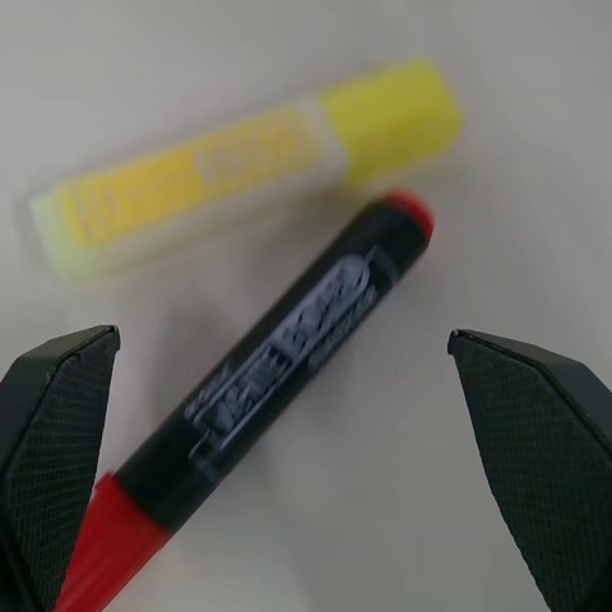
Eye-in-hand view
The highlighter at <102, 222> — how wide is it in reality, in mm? 23 millimeters
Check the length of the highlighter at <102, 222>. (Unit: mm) 115 millimeters
